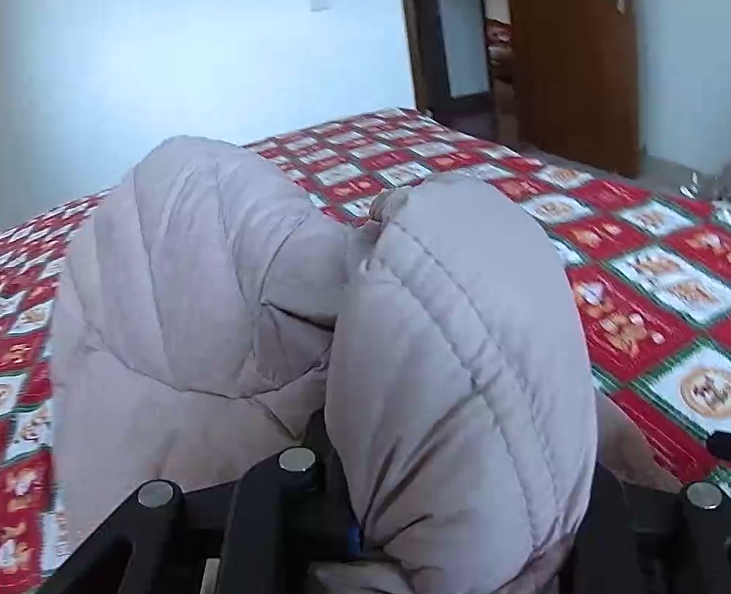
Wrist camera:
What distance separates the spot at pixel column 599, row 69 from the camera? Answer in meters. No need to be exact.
It's about 1.95 m away.
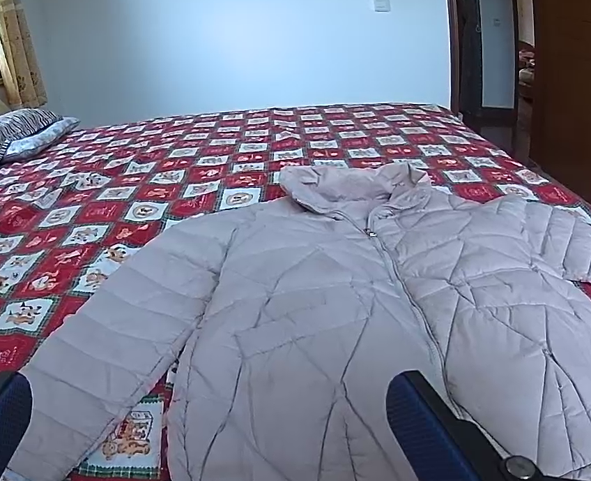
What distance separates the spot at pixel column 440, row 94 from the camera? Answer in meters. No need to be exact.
It's about 2.52 m away.
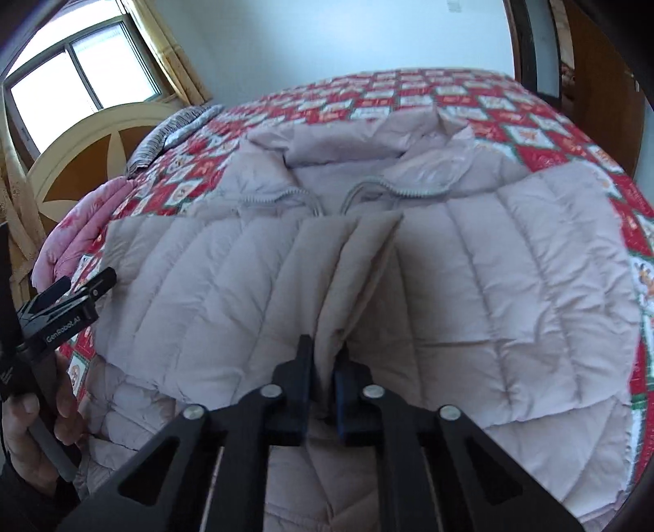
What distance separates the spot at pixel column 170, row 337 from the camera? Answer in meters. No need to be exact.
It's about 0.14 m away.
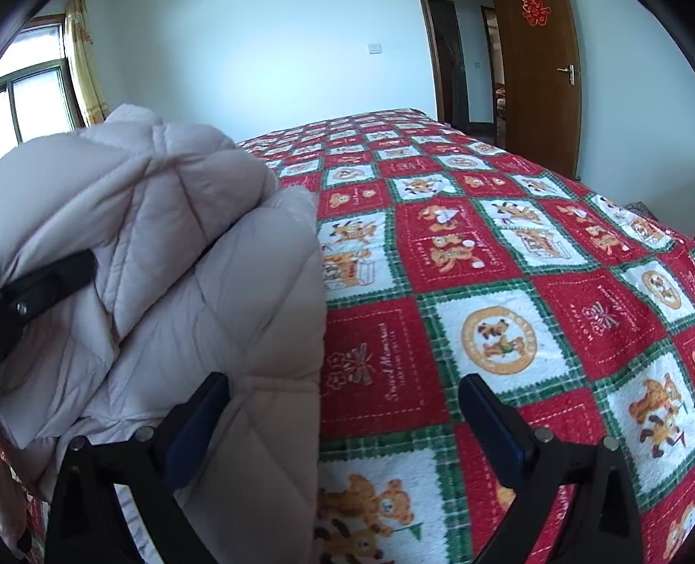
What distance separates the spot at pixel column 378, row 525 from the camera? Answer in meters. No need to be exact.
It's about 0.09 m away.
